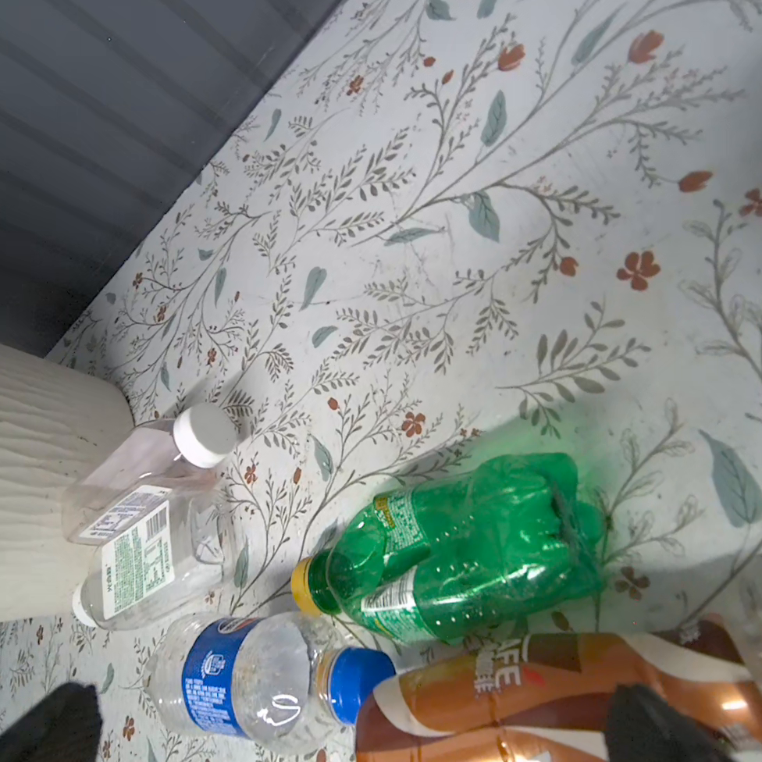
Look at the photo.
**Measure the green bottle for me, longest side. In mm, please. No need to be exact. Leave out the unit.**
155

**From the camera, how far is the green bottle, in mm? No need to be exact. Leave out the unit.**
207

